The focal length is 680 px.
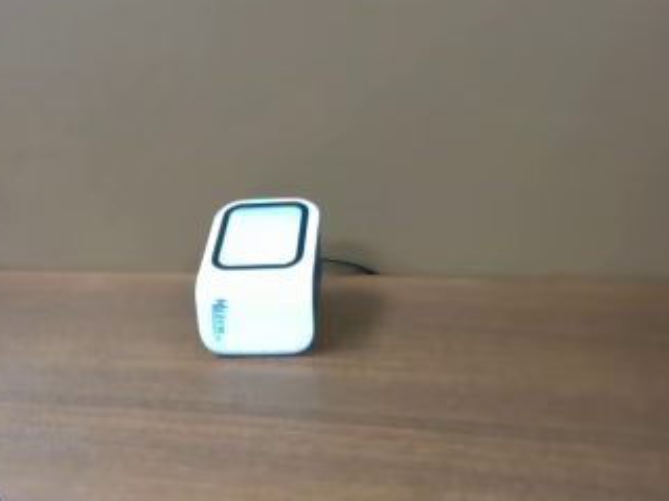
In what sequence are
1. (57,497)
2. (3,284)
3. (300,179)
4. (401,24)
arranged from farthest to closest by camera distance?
(3,284) → (300,179) → (401,24) → (57,497)

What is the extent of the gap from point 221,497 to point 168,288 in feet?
1.02

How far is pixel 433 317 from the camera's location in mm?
557

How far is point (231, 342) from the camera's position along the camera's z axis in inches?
20.37

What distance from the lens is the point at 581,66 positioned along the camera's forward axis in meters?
0.54

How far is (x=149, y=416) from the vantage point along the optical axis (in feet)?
1.49

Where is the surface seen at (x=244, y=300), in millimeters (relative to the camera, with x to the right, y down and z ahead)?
(-67, 38, 507)

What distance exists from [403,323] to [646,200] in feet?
0.76

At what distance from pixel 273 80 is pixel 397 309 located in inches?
8.80

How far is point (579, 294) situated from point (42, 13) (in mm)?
531

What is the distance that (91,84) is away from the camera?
2.072 feet

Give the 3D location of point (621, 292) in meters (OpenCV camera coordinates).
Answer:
(0.244, 0.036, 0.573)

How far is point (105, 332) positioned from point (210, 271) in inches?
5.00

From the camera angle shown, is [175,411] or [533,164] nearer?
[175,411]

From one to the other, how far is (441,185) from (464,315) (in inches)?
4.72

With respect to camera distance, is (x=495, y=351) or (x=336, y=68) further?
(x=336, y=68)

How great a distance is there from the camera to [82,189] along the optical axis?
67.5 cm

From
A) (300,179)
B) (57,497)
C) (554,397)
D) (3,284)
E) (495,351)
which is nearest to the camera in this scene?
(57,497)

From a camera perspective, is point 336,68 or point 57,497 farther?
point 336,68

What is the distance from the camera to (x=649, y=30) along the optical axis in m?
0.52

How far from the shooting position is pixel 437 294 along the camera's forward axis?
1.964ft

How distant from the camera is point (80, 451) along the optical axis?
42.3 cm

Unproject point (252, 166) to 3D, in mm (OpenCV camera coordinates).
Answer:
(-75, -76, 630)
